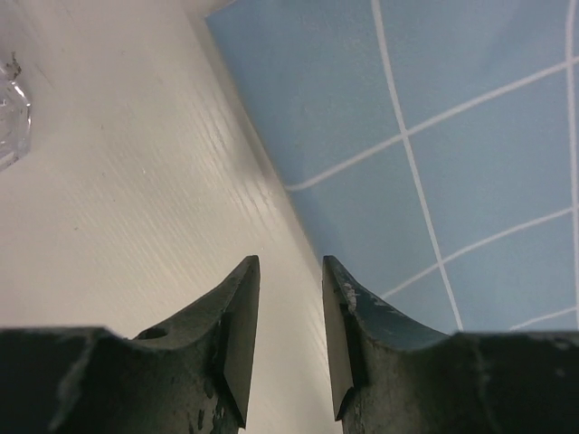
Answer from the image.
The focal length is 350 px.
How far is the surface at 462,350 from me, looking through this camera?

Roughly 33 millimetres.

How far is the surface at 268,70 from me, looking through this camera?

Roughly 160 millimetres.

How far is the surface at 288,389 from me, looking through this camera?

Roughly 265 millimetres.

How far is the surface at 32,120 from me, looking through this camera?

Roughly 167 millimetres.

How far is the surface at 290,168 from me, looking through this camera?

Roughly 183 millimetres.

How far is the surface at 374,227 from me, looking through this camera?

Roughly 201 millimetres.

